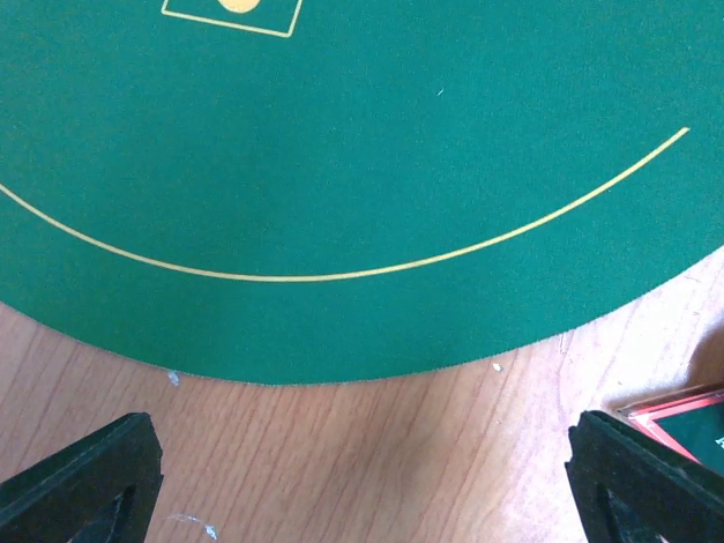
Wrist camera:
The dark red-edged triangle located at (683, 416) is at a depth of 13.6 centimetres.
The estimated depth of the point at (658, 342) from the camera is 14.4 centimetres.
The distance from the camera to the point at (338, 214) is 15.9 centimetres.
